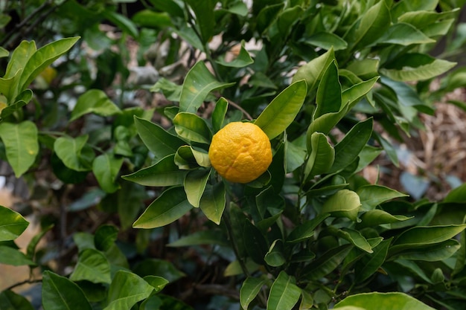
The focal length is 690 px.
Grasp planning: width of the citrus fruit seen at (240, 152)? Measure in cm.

5.8 cm

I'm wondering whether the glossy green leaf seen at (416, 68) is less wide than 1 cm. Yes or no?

No

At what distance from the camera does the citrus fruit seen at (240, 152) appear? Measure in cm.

63.6 cm

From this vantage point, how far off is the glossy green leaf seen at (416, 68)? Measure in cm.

83.6 cm

